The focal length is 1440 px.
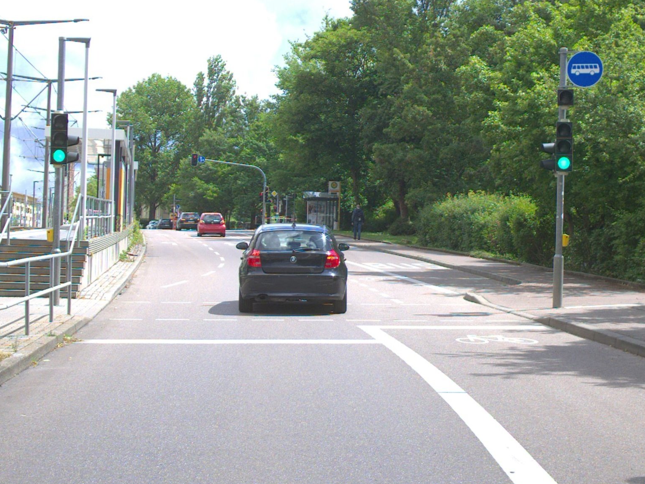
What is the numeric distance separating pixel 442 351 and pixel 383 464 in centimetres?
775

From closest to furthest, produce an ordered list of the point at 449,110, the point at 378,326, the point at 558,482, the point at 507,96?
the point at 558,482
the point at 378,326
the point at 507,96
the point at 449,110

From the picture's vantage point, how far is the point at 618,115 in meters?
29.4

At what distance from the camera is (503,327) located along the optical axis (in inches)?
793

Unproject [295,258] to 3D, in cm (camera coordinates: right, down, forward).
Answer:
(-40, 25, 2167)

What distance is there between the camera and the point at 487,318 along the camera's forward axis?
73.1ft

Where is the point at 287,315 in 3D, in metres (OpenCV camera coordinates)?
(-0.55, 1.13, 22.31)

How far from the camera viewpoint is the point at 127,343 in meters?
17.2

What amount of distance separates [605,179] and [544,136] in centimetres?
204

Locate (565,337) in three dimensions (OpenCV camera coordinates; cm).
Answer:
(313, 123, 1861)

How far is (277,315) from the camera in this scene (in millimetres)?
22288

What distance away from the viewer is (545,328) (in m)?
20.2

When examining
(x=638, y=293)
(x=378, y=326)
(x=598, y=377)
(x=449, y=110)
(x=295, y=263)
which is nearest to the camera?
(x=598, y=377)

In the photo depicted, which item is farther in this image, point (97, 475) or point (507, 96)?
point (507, 96)

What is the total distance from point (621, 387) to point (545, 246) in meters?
30.8

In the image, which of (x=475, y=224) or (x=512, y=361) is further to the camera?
(x=475, y=224)

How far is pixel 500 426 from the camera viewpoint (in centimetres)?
1058

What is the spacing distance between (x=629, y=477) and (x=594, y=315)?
13.3 metres

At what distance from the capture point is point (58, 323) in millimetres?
18446

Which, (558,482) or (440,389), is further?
(440,389)

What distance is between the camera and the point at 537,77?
35622mm

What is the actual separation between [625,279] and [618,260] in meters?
1.81

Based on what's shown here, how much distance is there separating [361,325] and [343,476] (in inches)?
469
